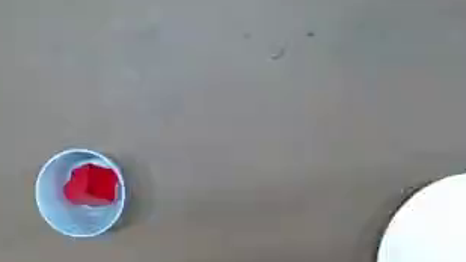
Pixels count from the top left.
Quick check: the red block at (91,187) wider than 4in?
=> no
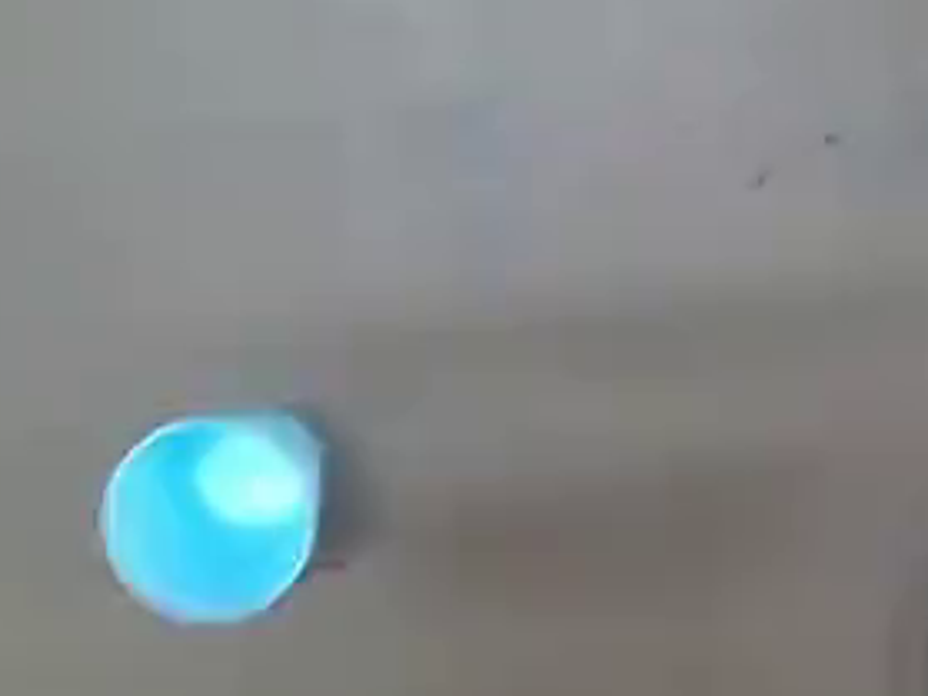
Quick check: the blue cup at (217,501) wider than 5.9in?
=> no
